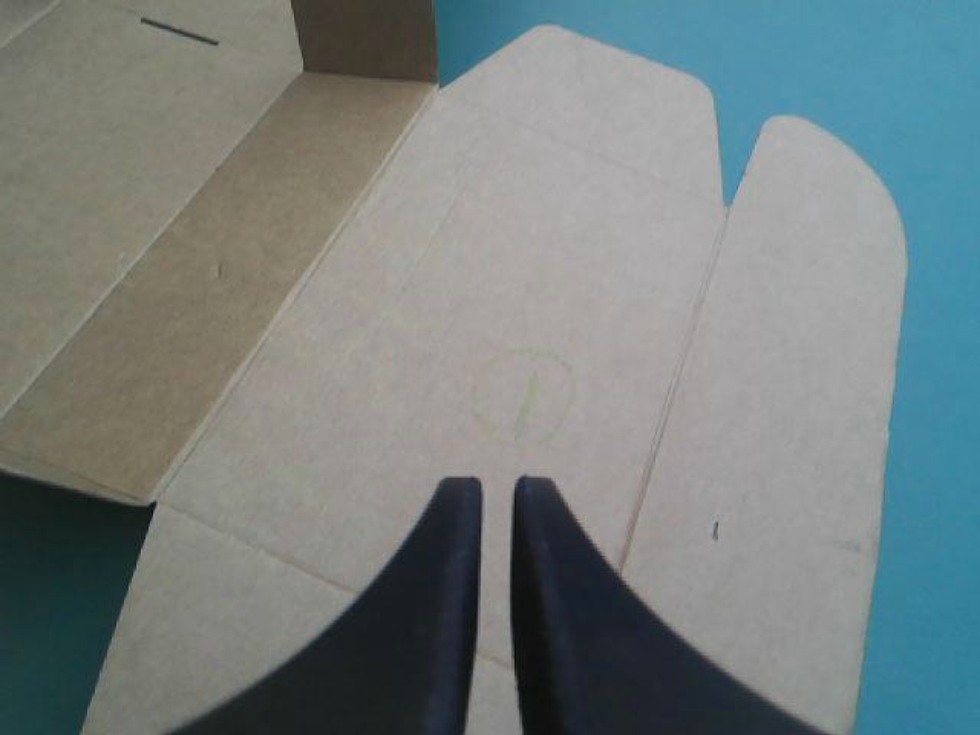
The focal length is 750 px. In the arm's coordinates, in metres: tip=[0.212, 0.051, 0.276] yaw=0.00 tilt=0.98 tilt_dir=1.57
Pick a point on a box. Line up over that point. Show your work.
Box: pixel (504, 305)
Where the gripper would land: (484, 726)
Gap right in the picture ≈ 0.007 m
Gap up in the picture ≈ 0.194 m
Picture right, in the arm's axes = (cos(yaw), sin(yaw)) = (cos(0.00), sin(0.00)) = (1.000, 0.000)
Picture up, in the arm's axes = (-sin(yaw), cos(yaw)) = (0.000, 1.000)
Move = gap right * picture right + gap up * picture up = 0.007 * (1.000, 0.000) + 0.194 * (0.000, 1.000) = (0.007, 0.194) m
Goal = tip + move = (0.212, 0.051) + (0.007, 0.194) = (0.219, 0.245) m
Distance to move = sqrt(0.007^2 + 0.194^2) = 0.194 m
Already lined up (within 0.02 m)? 0.194 >= 0.02, so no
